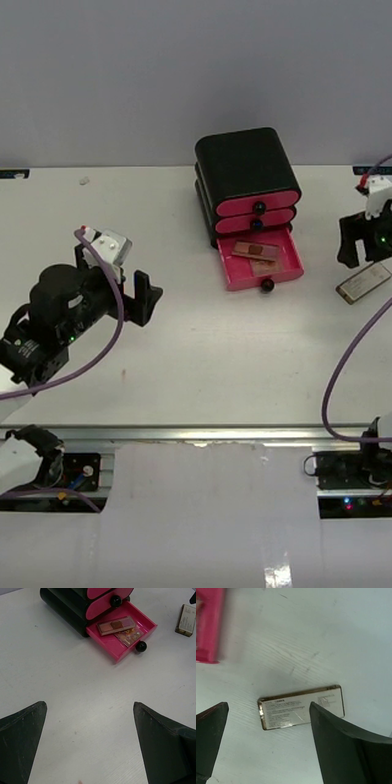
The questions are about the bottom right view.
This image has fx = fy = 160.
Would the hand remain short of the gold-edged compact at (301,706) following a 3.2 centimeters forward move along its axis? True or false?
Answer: True.
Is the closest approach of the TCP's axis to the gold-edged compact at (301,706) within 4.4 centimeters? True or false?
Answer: False.
